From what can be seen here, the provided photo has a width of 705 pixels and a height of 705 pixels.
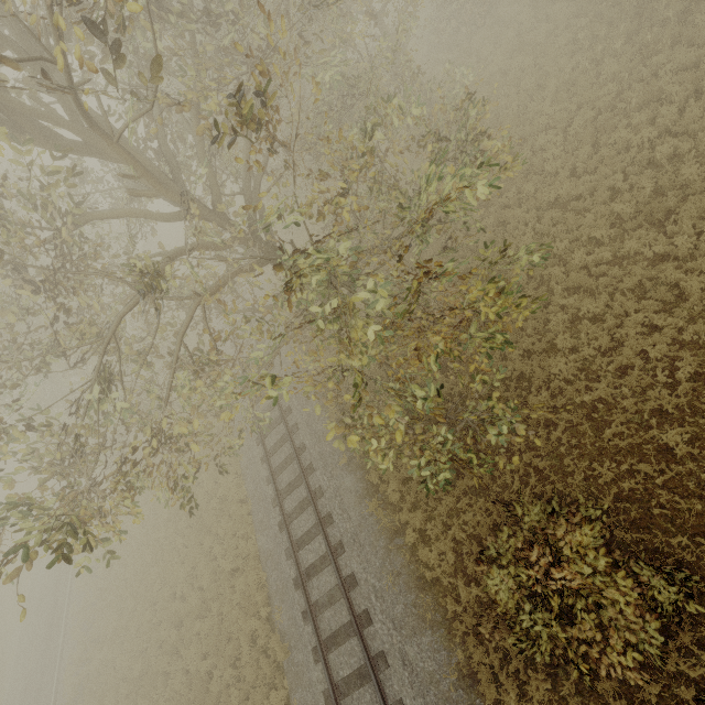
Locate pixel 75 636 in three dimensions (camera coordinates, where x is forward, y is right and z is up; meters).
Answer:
(19.94, -15.67, -16.04)

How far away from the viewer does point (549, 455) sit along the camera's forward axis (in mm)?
9742

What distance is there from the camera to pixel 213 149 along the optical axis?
11.1 m

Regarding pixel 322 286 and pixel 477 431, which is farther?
pixel 477 431

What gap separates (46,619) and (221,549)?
18429 mm

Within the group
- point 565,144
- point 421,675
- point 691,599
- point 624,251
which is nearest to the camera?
point 691,599

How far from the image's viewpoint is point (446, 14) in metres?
18.2

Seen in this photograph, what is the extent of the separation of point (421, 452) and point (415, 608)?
194 inches

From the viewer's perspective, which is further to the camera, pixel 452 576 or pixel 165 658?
pixel 165 658

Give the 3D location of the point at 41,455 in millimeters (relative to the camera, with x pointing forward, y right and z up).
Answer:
(6836, -6035, -1997)

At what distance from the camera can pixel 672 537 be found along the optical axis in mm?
7738

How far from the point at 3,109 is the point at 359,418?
31.1 ft

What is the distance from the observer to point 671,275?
9195 mm

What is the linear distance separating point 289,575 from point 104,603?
15252 mm

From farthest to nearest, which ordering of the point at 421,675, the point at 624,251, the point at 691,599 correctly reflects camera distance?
1. the point at 624,251
2. the point at 421,675
3. the point at 691,599

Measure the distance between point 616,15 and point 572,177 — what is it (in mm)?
7633

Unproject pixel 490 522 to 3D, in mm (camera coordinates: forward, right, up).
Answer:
(9617, 3772, -4643)

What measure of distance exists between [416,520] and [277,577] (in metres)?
6.18

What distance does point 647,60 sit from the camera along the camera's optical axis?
39.7 feet

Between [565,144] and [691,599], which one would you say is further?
[565,144]

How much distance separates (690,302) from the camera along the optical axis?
888 centimetres

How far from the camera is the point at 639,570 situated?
20.9 feet

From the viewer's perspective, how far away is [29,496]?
545 centimetres
